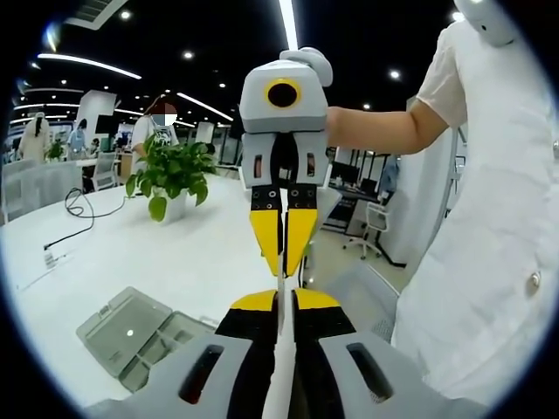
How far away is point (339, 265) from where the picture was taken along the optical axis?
196.4 centimetres

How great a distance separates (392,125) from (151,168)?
0.697 m

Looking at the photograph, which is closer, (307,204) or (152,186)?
(307,204)

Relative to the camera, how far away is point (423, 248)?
167.5cm

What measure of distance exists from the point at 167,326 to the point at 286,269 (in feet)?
0.747

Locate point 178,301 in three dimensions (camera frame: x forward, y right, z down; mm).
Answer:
(280, -202, 179)

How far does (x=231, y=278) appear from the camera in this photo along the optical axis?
1.298 feet

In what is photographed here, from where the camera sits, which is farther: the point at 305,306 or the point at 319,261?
the point at 319,261

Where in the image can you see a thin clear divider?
(277, 375)

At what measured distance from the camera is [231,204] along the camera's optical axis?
0.978 metres

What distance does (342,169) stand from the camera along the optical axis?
3.313 meters

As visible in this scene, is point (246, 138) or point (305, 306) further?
point (246, 138)

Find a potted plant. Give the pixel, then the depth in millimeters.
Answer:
(169, 171), 522 millimeters

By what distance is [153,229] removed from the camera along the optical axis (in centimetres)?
51.1

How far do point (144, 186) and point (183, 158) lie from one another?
175mm

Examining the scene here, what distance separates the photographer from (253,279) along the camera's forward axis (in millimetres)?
413

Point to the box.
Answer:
(130, 333)

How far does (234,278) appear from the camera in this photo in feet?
1.320

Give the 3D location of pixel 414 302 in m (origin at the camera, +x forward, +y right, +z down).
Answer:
(0.137, 0.136, 0.098)

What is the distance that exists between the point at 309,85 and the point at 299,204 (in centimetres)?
9.6
